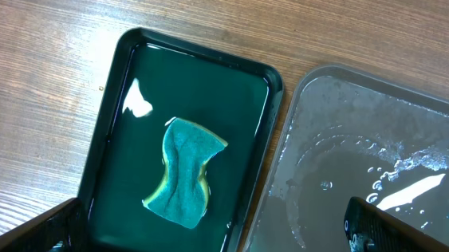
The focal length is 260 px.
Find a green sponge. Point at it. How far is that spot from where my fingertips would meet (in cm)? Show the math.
Where the fingertips would meet: pixel (214, 212), depth ≈ 9.5 cm
Green sponge: pixel (178, 200), depth ≈ 29.6 cm
Forward = object depth − fingertip depth = 29.6 − 9.5 = 20.1 cm
Right of the fingertips ≈ -4.3 cm
Down from the fingertips ≈ 5.8 cm
Straight-line distance = √(forward² + right² + down²) = √(20.1² + (-4.3)² + 5.8²) = 21.4 cm
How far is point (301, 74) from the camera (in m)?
0.328
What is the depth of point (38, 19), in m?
0.312
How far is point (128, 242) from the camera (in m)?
0.324
